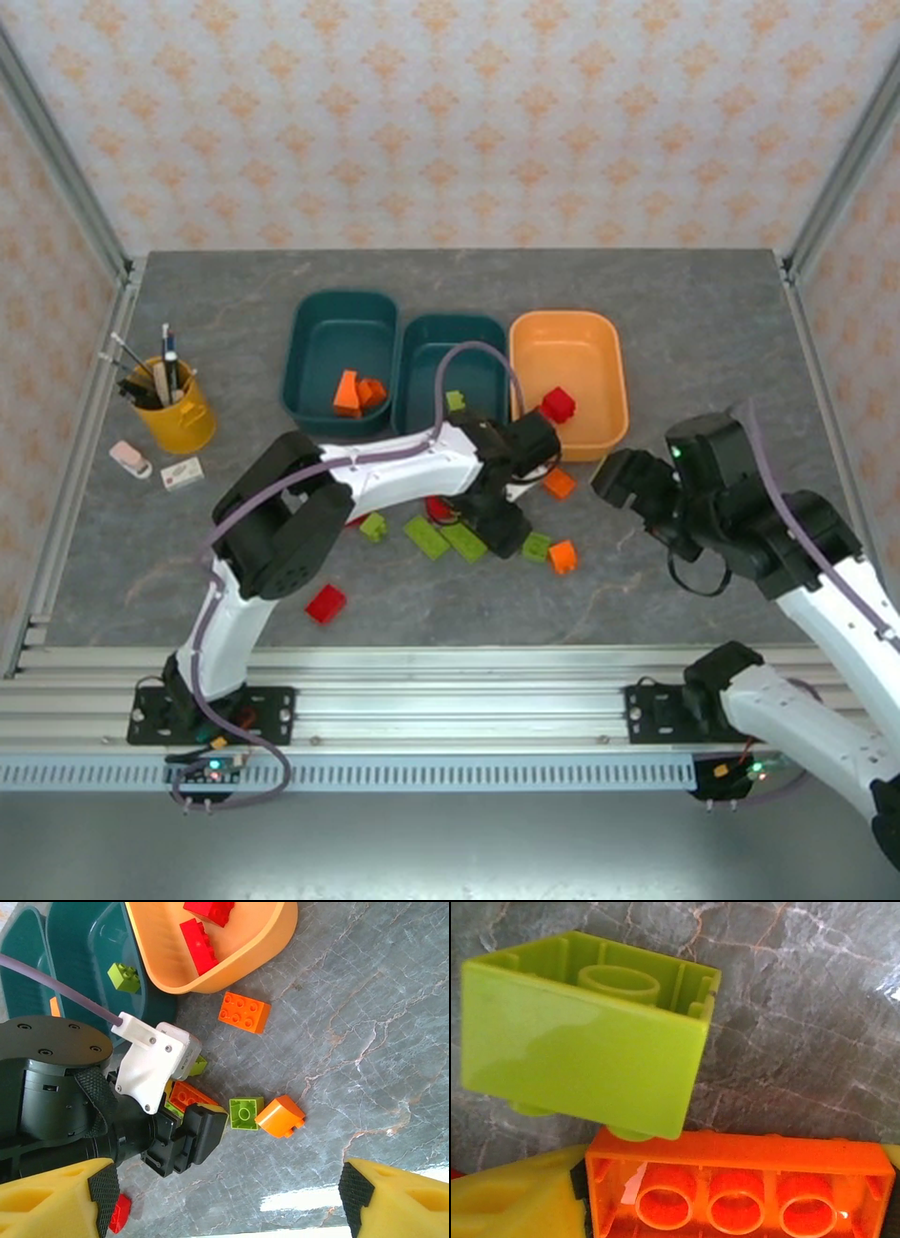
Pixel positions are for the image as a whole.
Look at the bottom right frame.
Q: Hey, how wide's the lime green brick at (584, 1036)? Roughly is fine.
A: 32 mm
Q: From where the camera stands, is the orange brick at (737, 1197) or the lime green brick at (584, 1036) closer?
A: the lime green brick
